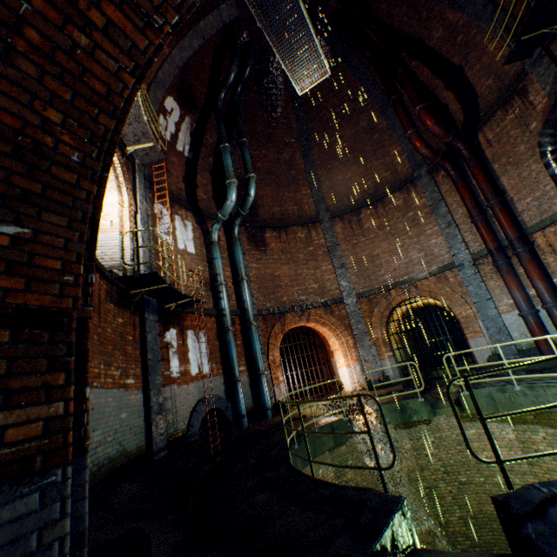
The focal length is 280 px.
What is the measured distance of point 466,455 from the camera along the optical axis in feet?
30.4

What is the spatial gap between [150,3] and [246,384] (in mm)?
11664

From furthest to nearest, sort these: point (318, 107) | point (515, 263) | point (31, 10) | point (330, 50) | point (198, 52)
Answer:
point (318, 107), point (330, 50), point (198, 52), point (515, 263), point (31, 10)

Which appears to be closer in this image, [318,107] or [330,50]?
[330,50]

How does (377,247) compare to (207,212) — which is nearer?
(207,212)

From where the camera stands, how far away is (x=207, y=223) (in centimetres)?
1356

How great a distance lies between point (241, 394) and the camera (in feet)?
34.6

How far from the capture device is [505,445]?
342 inches

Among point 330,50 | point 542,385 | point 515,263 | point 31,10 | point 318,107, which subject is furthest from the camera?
point 318,107

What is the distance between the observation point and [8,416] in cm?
158

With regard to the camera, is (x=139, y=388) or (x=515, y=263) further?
(x=515, y=263)

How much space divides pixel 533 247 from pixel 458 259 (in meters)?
2.60

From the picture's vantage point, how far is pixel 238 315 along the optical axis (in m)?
12.6

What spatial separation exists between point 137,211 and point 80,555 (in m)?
8.99

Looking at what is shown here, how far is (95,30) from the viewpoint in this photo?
1.73m

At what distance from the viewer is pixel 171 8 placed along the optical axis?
69.8 inches

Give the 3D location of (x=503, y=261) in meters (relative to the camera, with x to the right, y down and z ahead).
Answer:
(8.78, -0.66, 10.87)

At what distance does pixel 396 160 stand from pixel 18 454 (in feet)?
56.8

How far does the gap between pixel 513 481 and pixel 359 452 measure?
451 centimetres

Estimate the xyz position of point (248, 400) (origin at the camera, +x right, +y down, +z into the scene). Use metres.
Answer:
(-1.23, 5.00, 11.40)

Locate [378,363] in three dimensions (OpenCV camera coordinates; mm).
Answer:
(4886, 4161, 13656)

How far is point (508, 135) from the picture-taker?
1080cm

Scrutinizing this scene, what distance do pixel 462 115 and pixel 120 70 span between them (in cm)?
1517
